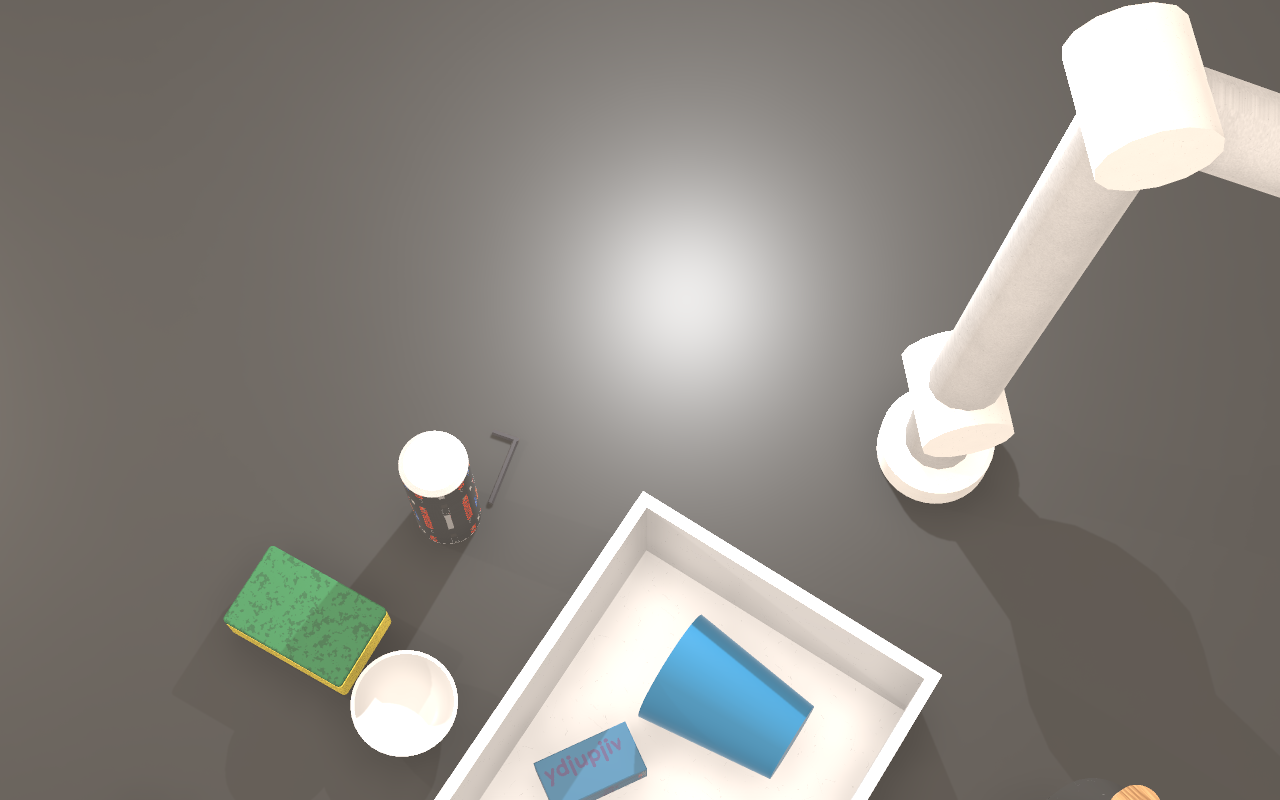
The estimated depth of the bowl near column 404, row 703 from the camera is 1.5 m.
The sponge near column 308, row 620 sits 1.5 m from the camera.
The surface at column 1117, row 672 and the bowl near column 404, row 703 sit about 0.6 m from each other.
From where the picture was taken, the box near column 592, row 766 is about 1.5 m away.
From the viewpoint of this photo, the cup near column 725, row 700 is 1.4 m away.
